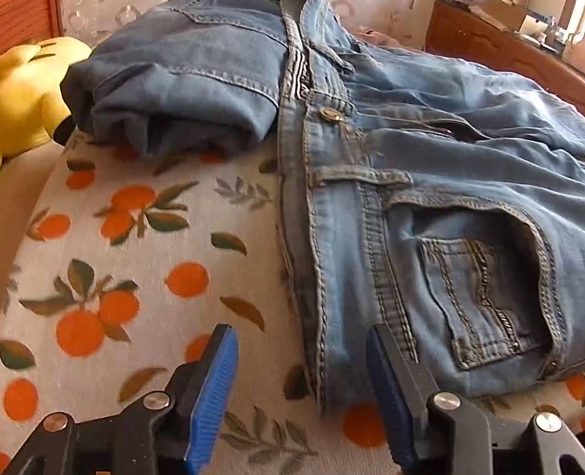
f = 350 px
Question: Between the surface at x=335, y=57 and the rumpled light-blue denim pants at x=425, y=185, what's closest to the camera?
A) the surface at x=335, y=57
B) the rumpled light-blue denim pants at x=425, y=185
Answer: B)

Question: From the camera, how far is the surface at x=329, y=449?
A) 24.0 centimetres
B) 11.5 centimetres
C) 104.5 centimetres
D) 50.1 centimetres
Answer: B)

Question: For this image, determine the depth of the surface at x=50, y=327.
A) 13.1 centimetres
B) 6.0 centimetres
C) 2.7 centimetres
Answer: A)

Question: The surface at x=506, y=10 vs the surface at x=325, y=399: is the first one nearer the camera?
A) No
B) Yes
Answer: A)

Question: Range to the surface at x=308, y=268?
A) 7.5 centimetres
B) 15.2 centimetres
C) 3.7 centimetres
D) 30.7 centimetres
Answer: B)

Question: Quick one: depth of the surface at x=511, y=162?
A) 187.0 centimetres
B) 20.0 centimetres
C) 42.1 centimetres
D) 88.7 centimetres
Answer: B)

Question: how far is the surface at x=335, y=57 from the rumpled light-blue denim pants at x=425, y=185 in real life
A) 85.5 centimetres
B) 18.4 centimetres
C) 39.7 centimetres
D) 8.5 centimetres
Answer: B)

